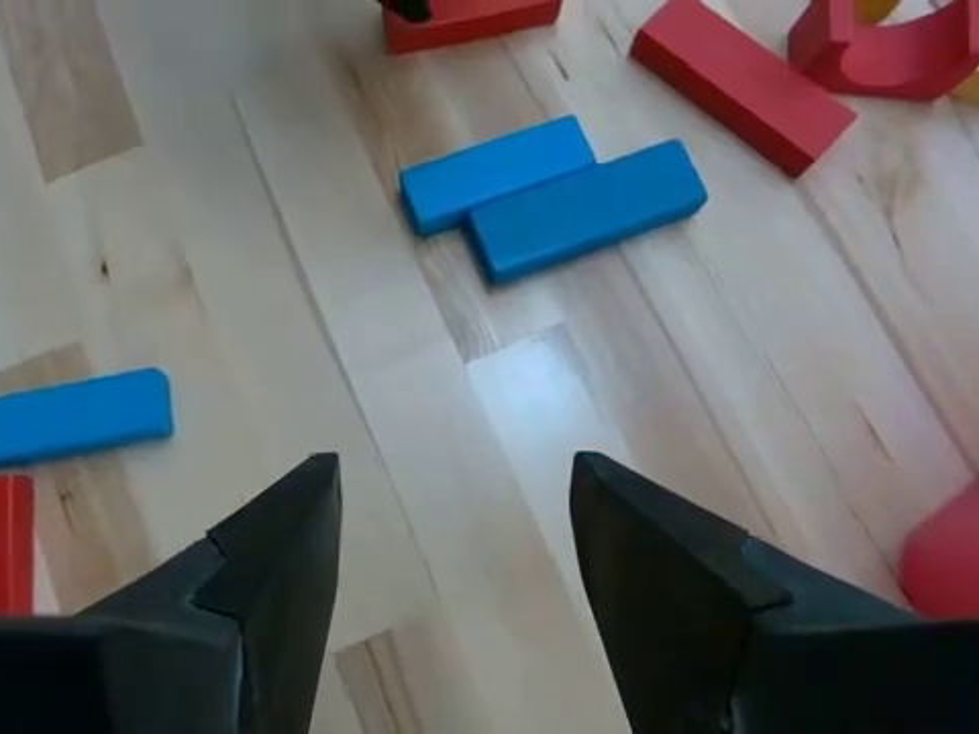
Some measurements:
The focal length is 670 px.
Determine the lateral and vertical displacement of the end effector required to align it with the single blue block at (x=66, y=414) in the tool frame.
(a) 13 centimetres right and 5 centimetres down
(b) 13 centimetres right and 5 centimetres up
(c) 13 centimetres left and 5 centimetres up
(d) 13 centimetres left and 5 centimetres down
(d)
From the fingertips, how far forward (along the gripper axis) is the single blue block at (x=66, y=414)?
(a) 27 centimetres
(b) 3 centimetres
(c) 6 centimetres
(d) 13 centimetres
(d)
